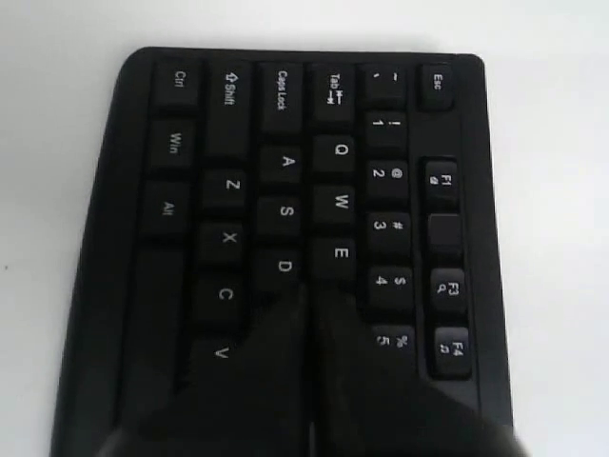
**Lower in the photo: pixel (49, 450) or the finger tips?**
pixel (49, 450)

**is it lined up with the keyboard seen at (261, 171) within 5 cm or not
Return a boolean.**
true

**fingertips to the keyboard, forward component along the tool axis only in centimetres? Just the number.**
5.8

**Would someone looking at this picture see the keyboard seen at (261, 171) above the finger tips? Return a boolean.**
true

